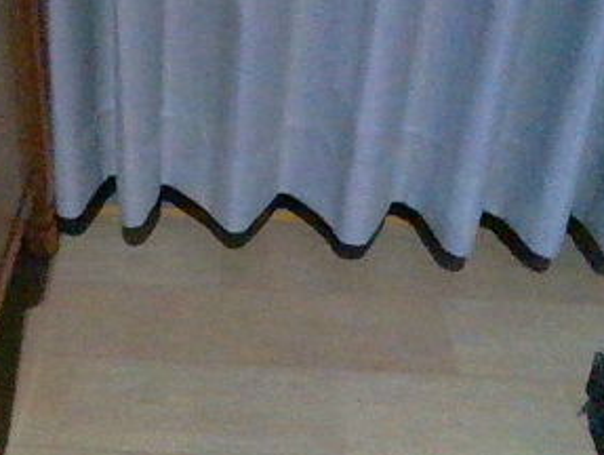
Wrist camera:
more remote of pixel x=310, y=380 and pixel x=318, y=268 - Pixel x=318, y=268
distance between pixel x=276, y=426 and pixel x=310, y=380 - 3.1 inches
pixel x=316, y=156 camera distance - 40.0 inches
